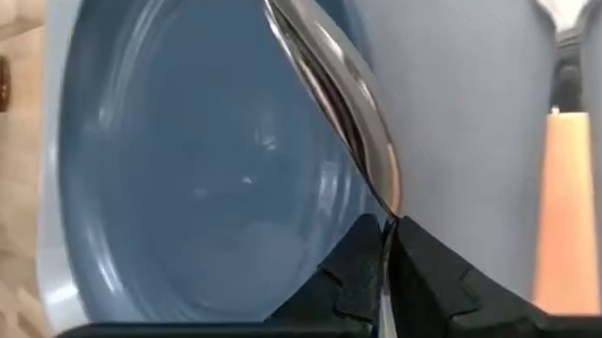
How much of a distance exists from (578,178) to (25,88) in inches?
20.71

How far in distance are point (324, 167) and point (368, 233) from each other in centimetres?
8.8

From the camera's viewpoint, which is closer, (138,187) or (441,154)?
(441,154)

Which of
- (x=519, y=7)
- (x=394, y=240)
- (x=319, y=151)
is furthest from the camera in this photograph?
(x=319, y=151)

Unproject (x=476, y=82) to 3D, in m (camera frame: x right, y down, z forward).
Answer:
(0.057, -0.028, 0.134)

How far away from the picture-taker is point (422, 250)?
0.266 feet

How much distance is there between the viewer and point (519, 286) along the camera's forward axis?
125 millimetres

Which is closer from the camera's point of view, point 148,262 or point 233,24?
point 233,24

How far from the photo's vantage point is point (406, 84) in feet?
0.500

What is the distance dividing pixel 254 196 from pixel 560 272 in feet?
0.446

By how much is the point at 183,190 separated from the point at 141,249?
0.052 metres

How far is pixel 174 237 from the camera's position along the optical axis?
254 millimetres

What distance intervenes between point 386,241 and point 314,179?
94mm

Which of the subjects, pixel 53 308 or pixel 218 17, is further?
pixel 53 308

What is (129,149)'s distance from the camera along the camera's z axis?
0.908 feet

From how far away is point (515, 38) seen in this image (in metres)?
0.125

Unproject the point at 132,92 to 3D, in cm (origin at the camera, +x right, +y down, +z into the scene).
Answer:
(-10.4, -4.8, 27.4)

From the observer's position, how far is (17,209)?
0.495 m

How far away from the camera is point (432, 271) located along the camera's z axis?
2.82 inches

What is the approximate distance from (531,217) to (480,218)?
0.053 feet

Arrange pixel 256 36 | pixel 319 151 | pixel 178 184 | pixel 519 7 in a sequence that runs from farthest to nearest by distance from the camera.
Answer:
pixel 178 184, pixel 256 36, pixel 319 151, pixel 519 7

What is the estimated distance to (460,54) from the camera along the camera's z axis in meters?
0.137

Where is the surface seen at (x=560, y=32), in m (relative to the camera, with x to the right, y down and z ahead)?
(0.076, -0.040, 0.116)
